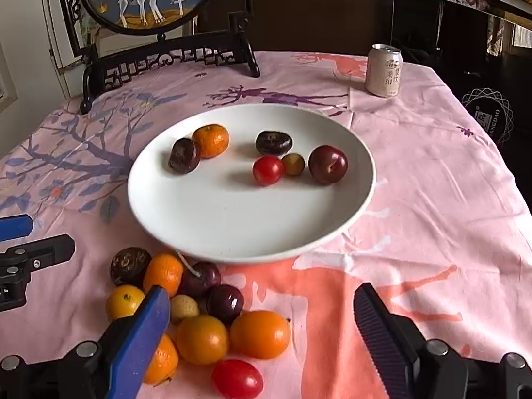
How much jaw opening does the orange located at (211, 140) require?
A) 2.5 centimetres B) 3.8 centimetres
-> B) 3.8 centimetres
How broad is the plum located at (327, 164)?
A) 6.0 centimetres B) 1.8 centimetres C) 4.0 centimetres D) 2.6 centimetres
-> C) 4.0 centimetres
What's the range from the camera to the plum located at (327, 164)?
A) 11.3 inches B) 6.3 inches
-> A) 11.3 inches
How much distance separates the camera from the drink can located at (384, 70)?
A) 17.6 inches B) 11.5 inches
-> A) 17.6 inches
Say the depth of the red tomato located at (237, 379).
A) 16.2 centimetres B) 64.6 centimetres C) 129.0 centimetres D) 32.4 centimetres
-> A) 16.2 centimetres
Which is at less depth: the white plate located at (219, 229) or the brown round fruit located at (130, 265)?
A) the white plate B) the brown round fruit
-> B) the brown round fruit
